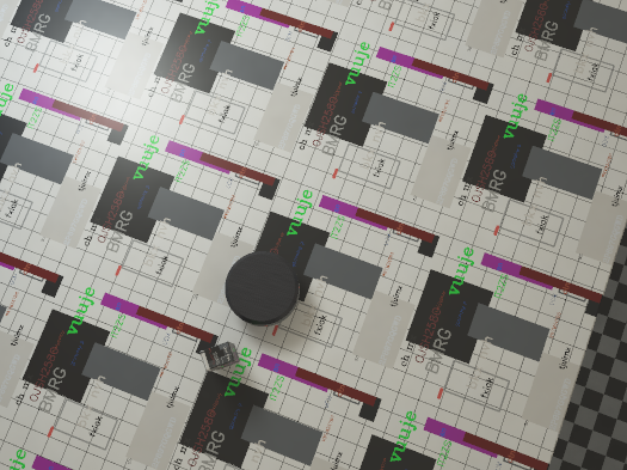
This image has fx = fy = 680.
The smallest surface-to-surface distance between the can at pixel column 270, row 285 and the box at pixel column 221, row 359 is 3 cm.
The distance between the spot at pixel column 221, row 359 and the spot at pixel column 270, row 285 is 10 cm.
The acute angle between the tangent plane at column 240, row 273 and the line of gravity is 89°.
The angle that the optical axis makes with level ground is 78°.
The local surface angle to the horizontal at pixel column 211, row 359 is 1°.
